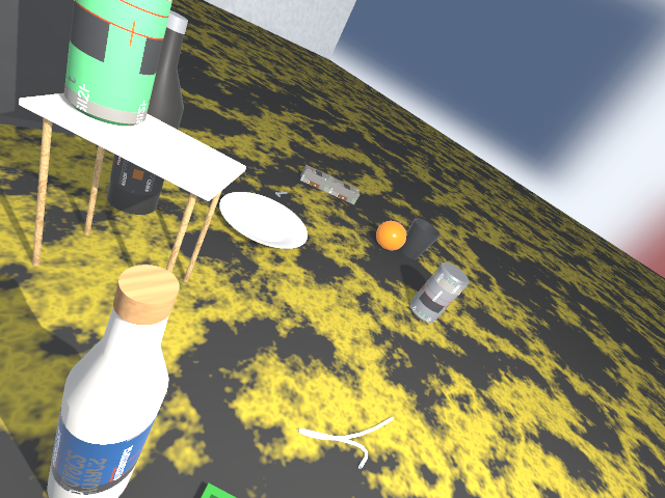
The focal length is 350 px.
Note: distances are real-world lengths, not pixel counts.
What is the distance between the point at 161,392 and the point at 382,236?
0.727 m

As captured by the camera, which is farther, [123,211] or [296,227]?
[296,227]

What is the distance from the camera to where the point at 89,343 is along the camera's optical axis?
385 mm

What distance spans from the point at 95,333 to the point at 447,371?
55.9 centimetres

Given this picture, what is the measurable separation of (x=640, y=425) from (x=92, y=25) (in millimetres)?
1257

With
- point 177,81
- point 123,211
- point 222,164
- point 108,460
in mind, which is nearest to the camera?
point 108,460

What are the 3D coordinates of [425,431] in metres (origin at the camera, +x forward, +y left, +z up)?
(0.515, -0.136, -0.266)

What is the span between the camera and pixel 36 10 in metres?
0.413

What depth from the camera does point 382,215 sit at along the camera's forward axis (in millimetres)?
1142

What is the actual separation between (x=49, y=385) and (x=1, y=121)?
362mm

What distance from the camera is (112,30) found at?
309 millimetres

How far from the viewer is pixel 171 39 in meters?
0.467

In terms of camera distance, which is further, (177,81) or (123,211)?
(123,211)

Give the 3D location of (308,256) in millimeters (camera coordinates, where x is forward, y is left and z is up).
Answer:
(733, 51, -16)

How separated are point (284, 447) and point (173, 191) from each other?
0.512m

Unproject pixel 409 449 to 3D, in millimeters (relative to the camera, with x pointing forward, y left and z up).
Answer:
(476, -105, -272)

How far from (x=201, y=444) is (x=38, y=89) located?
49.1cm

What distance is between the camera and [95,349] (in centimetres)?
21.2

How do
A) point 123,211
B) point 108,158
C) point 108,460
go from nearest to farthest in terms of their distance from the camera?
point 108,460, point 123,211, point 108,158

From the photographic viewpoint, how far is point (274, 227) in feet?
2.470

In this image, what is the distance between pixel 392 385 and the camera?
556 mm

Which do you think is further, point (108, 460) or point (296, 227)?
point (296, 227)

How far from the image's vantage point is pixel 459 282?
693mm
